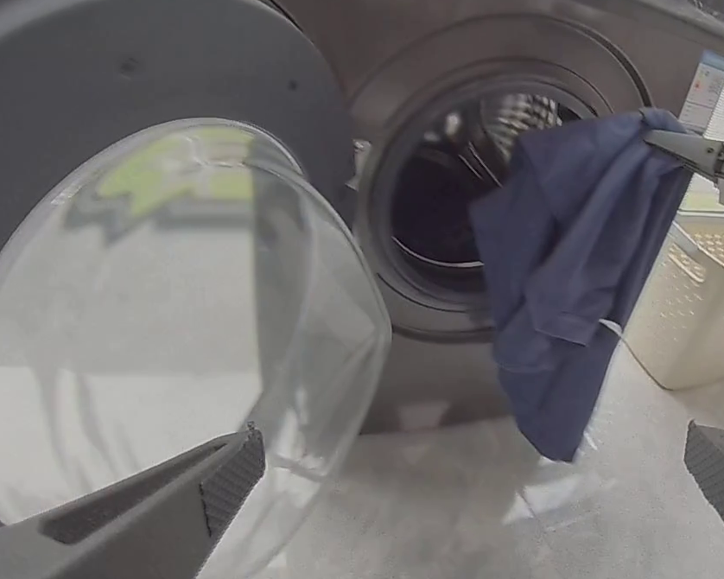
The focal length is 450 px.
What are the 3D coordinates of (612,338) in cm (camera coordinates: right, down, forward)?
(26.9, 6.1, 44.3)

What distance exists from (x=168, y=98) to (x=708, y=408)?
3.756ft

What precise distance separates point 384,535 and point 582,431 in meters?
0.329

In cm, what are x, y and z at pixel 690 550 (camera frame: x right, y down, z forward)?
(52.2, 47.8, 59.3)

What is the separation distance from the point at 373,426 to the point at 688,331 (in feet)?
2.180

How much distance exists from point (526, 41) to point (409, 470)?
2.173 feet

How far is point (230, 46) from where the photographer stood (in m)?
0.218

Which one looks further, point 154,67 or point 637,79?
point 637,79

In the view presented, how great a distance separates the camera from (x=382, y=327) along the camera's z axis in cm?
36.2

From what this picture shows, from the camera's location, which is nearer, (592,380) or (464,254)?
(592,380)

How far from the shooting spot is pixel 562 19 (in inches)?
14.57

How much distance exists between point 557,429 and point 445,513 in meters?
0.244

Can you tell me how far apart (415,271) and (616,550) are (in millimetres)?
566

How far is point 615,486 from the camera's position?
0.708 m

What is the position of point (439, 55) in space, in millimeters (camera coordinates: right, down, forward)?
(69, -227, 394)

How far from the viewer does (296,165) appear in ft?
1.078

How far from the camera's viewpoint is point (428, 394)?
2.369 ft

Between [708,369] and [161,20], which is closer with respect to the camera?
[161,20]

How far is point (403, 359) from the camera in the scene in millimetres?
657

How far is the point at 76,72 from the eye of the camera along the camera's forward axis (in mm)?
155

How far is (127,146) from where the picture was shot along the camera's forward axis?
0.196 m

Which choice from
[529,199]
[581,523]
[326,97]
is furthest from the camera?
[581,523]

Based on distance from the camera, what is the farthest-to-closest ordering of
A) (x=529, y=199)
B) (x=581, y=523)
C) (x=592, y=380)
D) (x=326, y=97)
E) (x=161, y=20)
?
(x=581, y=523), (x=592, y=380), (x=529, y=199), (x=326, y=97), (x=161, y=20)
